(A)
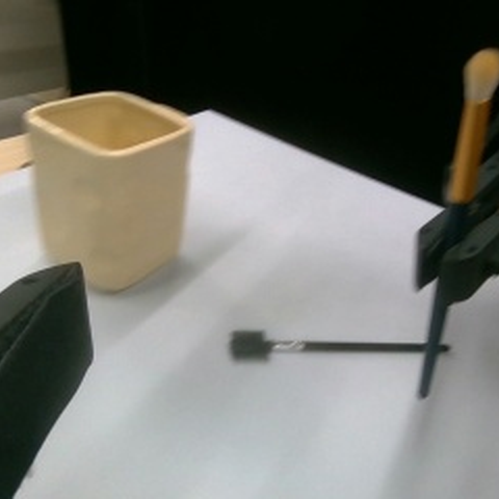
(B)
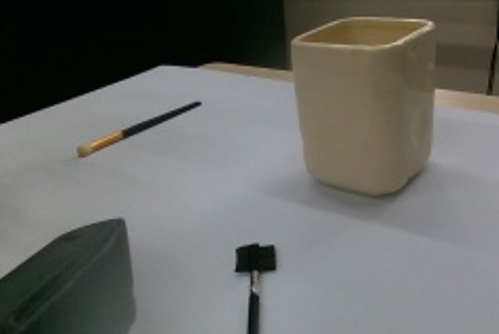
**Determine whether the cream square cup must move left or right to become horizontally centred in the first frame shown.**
right

